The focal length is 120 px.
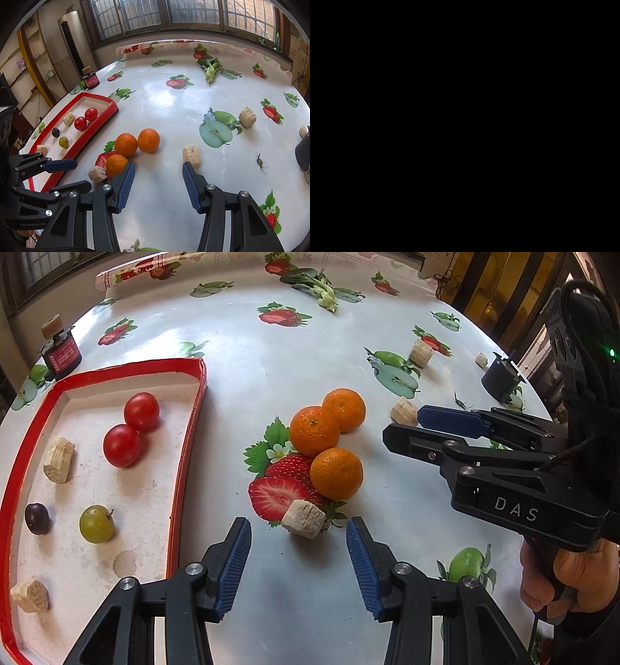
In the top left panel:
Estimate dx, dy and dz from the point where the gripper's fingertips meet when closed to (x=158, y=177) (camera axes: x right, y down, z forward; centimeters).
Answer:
(-0.1, 2.3, 2.6)

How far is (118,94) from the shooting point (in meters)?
0.311

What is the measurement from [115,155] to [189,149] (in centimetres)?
9.9

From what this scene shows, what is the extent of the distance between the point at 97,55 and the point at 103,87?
187.6 cm

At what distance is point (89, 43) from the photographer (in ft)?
4.366

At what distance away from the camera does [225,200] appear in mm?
60

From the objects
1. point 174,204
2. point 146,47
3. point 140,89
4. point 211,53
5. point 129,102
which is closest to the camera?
point 174,204

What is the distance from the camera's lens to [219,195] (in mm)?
65

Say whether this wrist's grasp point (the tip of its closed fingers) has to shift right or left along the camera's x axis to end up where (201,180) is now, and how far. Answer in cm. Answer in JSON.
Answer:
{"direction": "right", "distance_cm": 3.4}

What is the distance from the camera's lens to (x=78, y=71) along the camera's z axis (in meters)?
1.433

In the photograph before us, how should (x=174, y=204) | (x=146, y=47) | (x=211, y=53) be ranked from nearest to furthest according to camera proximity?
1. (x=174, y=204)
2. (x=211, y=53)
3. (x=146, y=47)

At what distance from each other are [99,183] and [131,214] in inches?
2.83

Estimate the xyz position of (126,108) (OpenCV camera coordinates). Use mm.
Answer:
(-73, -57, 261)

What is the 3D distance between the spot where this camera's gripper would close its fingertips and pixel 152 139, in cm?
4.5

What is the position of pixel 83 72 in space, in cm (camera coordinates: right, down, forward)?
(-28.0, -22.8, 34.3)

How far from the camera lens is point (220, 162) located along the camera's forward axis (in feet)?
0.496

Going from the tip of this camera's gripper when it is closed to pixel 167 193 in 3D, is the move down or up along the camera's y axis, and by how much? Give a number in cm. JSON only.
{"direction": "down", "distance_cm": 4.0}

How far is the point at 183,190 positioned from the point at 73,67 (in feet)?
7.841

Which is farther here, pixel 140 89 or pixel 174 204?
pixel 140 89

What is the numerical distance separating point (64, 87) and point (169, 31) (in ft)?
5.969

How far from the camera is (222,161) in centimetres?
15.2

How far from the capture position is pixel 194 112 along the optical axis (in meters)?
0.220

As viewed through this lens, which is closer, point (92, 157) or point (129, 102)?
point (92, 157)

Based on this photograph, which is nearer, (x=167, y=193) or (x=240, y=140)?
(x=167, y=193)

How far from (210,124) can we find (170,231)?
0.178 m

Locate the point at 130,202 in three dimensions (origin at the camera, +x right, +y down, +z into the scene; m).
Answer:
(-0.037, 0.091, 0.138)

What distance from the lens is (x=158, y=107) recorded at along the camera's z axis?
0.243 meters
